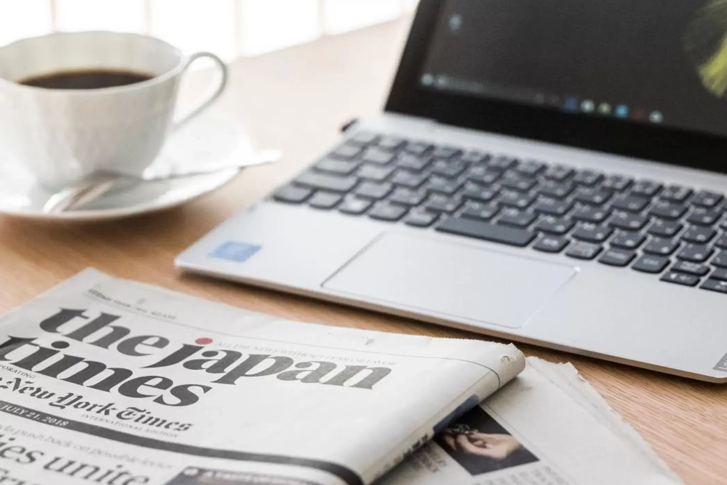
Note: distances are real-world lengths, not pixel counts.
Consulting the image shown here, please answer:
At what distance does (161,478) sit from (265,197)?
0.33m

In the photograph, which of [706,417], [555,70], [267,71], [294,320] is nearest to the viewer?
[706,417]

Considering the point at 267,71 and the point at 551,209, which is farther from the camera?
the point at 267,71

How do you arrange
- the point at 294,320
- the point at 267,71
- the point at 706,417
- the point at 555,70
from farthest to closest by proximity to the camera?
the point at 267,71 → the point at 555,70 → the point at 294,320 → the point at 706,417

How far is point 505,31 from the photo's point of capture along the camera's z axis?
0.85 m

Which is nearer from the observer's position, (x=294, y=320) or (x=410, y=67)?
(x=294, y=320)

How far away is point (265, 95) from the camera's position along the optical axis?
1031 millimetres

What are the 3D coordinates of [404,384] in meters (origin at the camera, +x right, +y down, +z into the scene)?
(0.02, 0.06, 0.53)

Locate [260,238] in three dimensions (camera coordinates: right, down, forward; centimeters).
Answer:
(-6, 0, 73)

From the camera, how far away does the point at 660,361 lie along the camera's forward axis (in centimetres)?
59

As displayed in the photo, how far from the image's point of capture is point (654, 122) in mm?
798

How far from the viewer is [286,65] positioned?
1.10 metres

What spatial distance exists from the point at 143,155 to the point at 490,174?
23cm

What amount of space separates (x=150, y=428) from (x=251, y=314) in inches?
5.3

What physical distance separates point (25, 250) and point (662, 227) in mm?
402

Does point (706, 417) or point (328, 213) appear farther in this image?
point (328, 213)

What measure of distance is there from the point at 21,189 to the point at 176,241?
0.12 metres

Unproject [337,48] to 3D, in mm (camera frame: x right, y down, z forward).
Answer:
(-25, -189, 1147)

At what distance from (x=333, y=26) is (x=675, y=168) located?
142 cm

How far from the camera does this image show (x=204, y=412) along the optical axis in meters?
0.53

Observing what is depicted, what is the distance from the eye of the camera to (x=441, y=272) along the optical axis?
0.68 metres

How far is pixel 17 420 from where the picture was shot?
0.53 metres

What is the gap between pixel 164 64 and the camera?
81cm
